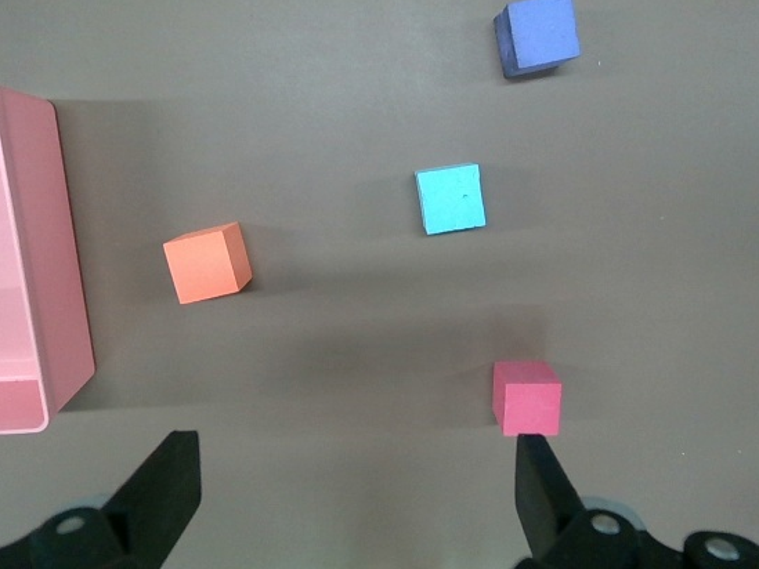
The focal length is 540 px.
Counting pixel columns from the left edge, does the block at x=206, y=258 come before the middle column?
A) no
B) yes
B
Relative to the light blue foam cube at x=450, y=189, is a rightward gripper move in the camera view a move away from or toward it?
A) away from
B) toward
B
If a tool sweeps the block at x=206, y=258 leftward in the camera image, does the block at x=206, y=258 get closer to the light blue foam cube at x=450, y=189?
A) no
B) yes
A
